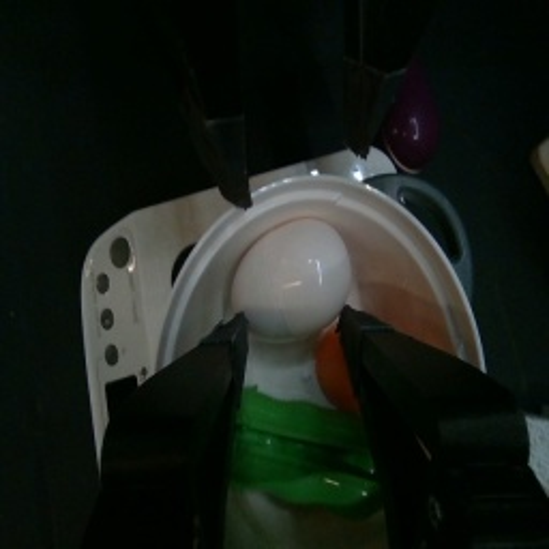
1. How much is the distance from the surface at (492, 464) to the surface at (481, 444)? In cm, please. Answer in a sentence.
The estimated distance from the surface at (481, 444) to the surface at (492, 464) is 0.4 centimetres.
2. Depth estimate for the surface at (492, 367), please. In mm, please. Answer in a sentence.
Looking through the camera, the surface at (492, 367) is about 173 millimetres away.
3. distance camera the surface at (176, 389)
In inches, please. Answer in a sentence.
The distance between the lens and the surface at (176, 389) is 3.3 inches.
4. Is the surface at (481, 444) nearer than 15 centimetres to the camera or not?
yes
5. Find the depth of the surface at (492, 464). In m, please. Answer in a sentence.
Relative to the camera, the surface at (492, 464) sits at a depth of 0.071 metres.
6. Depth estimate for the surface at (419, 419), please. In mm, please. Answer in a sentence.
From the lens, the surface at (419, 419) is about 77 millimetres away.
